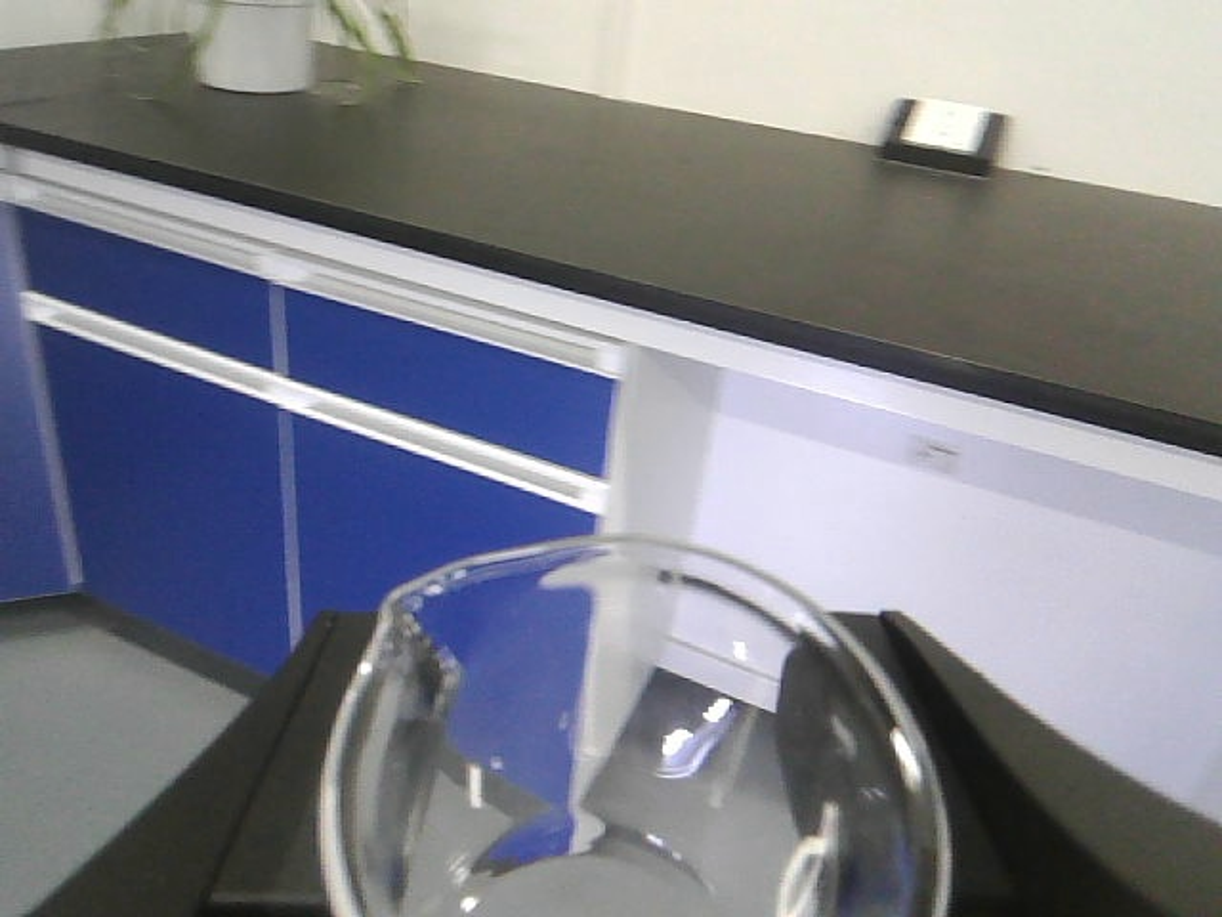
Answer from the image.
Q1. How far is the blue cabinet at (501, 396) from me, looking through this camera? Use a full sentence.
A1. The picture puts the blue cabinet at (501, 396) at a depth of 91.0 centimetres.

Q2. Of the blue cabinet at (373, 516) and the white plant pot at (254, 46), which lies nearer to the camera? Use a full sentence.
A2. Checking the blue cabinet at (373, 516) against the white plant pot at (254, 46), the one with less depth is the blue cabinet.

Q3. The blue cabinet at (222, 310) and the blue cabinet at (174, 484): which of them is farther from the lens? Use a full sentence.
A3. Between the blue cabinet at (174, 484) and the blue cabinet at (222, 310), the one that lies farther from the camera is the blue cabinet at (174, 484).

